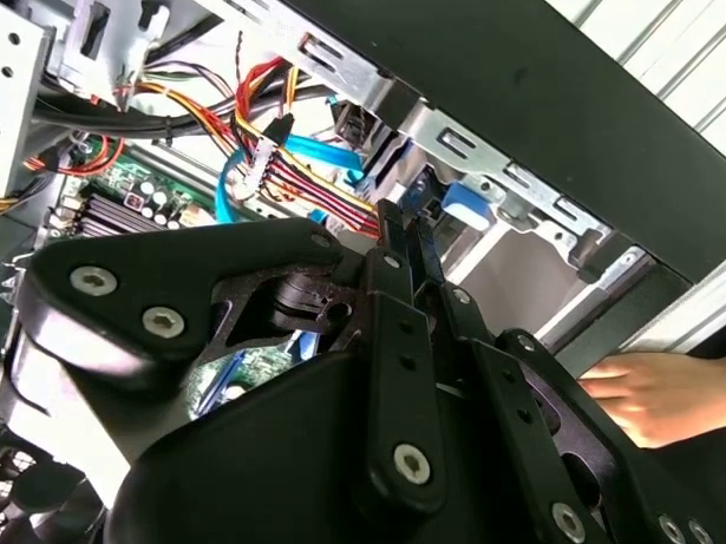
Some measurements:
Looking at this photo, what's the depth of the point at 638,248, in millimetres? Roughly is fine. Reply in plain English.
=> The point at 638,248 has a depth from the camera of 166 millimeters.
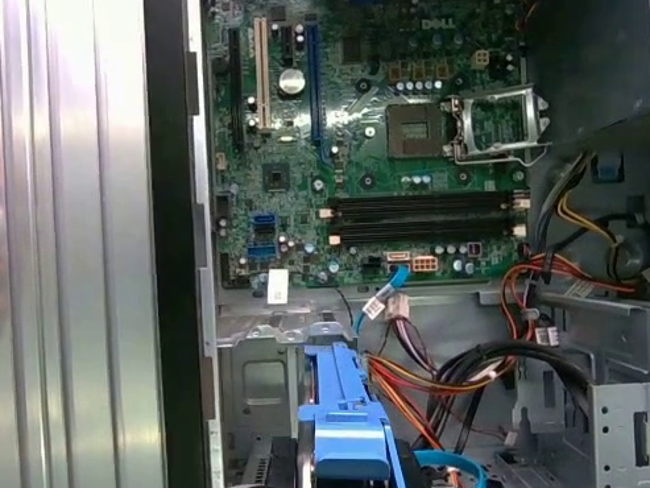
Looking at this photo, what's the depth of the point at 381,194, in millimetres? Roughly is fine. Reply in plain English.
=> The point at 381,194 has a depth from the camera of 419 millimeters.
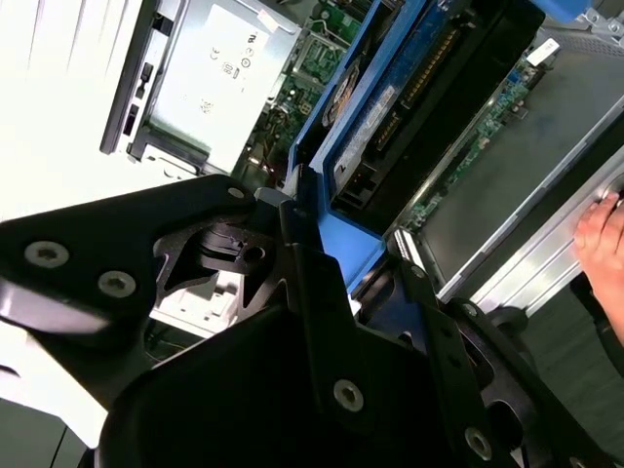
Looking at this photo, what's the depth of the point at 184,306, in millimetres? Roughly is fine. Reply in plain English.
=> The point at 184,306 has a depth from the camera of 622 millimeters.
